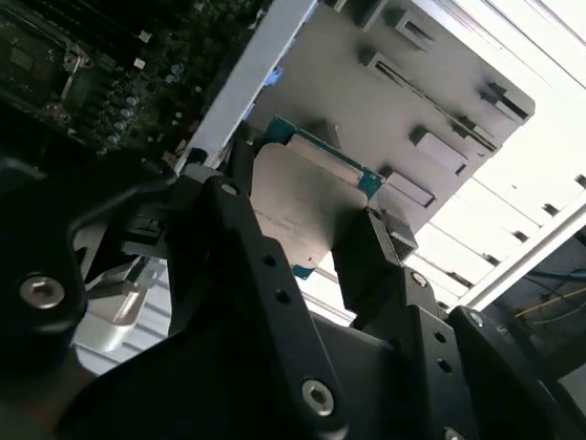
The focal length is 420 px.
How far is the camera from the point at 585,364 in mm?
1321

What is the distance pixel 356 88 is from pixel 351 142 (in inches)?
1.96

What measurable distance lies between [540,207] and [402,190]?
158 millimetres

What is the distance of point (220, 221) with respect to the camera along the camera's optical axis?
94 mm

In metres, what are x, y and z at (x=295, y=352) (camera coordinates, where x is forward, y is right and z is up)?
(0.067, 0.000, -0.021)

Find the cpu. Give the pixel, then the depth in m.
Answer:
(302,207), 0.144 m

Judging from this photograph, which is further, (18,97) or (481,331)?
(18,97)

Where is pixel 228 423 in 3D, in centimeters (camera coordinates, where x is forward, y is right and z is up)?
(6.1, -1.0, -3.0)

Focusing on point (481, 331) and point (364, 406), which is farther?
point (481, 331)

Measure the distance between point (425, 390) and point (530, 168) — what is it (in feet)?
1.36

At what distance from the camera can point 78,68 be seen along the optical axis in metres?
0.34

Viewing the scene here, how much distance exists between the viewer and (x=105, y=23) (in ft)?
1.05

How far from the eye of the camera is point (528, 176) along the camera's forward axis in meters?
0.42

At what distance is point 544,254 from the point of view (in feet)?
1.55

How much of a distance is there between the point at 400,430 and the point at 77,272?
6.1 cm

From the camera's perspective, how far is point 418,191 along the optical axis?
0.41 meters

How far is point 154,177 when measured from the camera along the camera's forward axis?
0.330 feet

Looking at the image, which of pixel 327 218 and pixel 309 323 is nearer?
pixel 309 323
